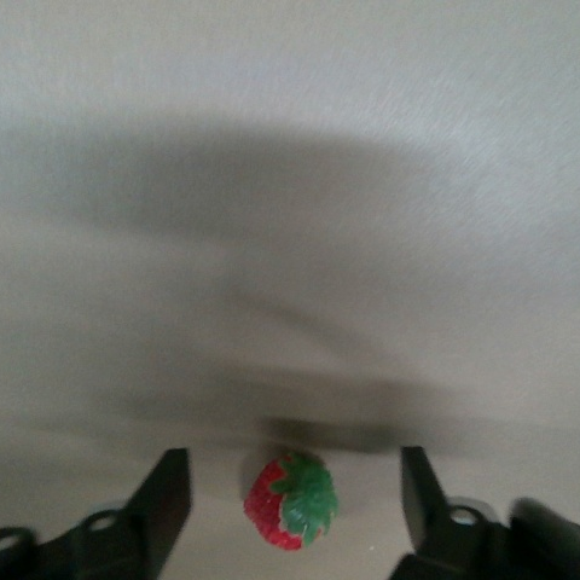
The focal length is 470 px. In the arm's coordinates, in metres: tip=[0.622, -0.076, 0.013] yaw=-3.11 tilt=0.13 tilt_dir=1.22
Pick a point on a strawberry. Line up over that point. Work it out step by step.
Strawberry: at (291, 504)
Spot straight below the gripper: (297, 433)
Offset right in the picture: about 0.001 m
Offset up in the picture: about -0.013 m
Picture right, in the arm's axes = (cos(yaw), sin(yaw)) = (cos(-3.11), sin(-3.11)) = (-1.000, -0.032)
Picture up, in the arm's axes = (-sin(yaw), cos(yaw)) = (0.032, -1.000)
Move = offset right * picture right + offset up * picture up = 0.001 * (-1.000, -0.032) + (-0.013) * (0.032, -1.000) = (-0.001, 0.013) m
Goal = tip + move = (0.622, -0.076) + (-0.001, 0.013) = (0.621, -0.063) m
Length of the move = sqrt((-0.001)^2 + 0.013^2) = 0.013 m
Lined up to begin with (within 0.02 m)? 0.013 < 0.02, so yes
